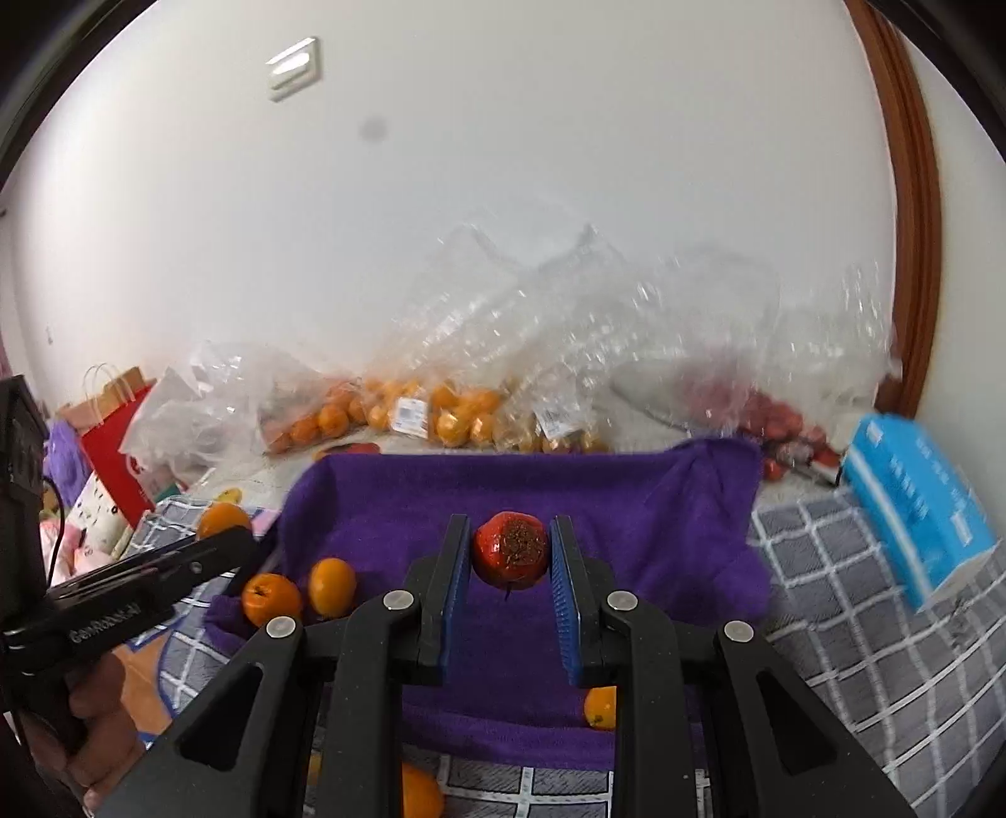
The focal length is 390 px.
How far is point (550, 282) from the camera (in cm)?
37.3
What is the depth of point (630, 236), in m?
0.368
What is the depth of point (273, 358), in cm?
36.9
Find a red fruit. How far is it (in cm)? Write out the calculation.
Location: (511, 543)
Edge pixels: (510, 511), (510, 589)
Size in the image = 589 - 511 = 78 px
Actual size ≈ 2.3 cm
Depth = focal length × actual size / size in the image = 390 × 2.3 / 78 = 11.5 cm
